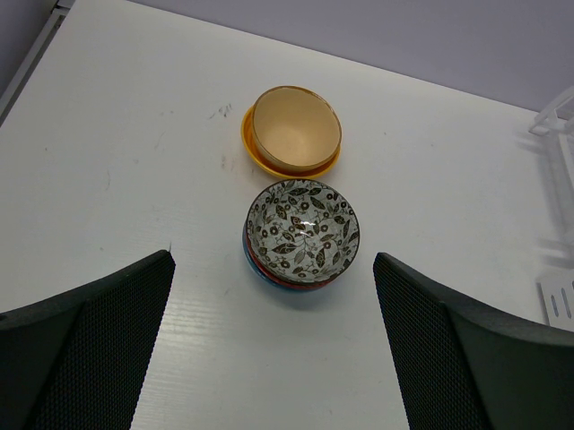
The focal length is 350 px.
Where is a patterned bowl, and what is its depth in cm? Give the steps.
Location: (303, 235)
Edges: (302, 179), (302, 285)
Span in pixels = 285 − 179 = 106 px
True span ≈ 11.3 cm
Depth = focal length × true span ÷ span in pixels = 350 × 11.3 ÷ 106 = 37.3 cm
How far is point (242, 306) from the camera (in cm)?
38.1
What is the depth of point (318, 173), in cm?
42.0
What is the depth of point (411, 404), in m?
0.106
